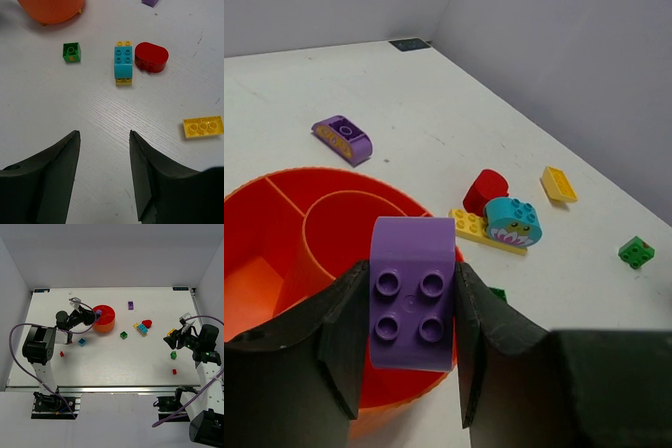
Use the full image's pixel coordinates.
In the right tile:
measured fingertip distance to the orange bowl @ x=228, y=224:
11.8 cm
